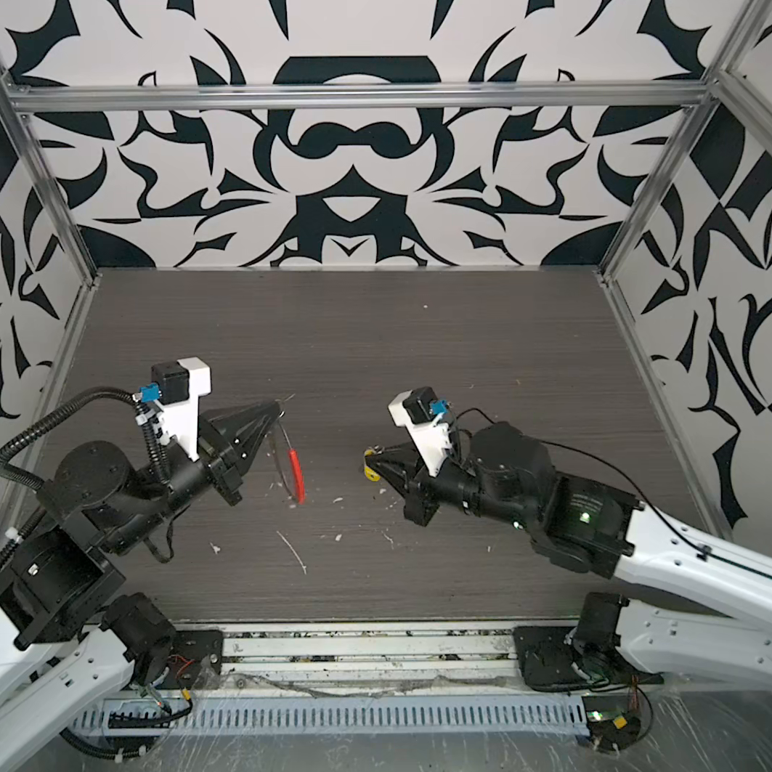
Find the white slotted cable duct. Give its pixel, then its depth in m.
(538, 713), 0.716 m
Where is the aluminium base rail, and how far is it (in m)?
(265, 661), 0.763 m
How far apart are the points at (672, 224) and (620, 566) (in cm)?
80.6
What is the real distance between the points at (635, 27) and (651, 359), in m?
0.63
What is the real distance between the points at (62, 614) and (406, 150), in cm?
91.9
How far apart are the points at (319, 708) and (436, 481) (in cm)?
36.8
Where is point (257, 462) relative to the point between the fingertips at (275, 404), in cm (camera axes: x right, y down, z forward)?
-1.7, 5.8, -2.0
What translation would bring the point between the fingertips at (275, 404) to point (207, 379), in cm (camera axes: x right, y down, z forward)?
-5.6, -3.6, -8.3
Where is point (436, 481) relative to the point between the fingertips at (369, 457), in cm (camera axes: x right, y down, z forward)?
6.7, 0.6, -8.6
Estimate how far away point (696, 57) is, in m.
0.92
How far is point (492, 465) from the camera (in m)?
0.52
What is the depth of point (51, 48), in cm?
90.3
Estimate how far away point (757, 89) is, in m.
0.86
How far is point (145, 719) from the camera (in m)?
0.73
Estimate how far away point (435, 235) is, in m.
1.21
